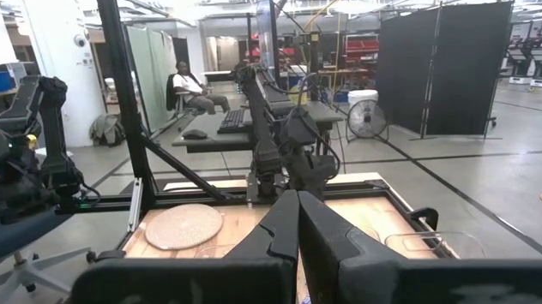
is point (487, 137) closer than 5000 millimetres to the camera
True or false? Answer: True.
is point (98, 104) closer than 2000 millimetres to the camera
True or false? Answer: False.
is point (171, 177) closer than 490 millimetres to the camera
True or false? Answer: False.
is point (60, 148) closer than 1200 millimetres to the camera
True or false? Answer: True.
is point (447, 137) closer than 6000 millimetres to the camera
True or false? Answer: True.
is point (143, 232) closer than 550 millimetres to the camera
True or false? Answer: False.
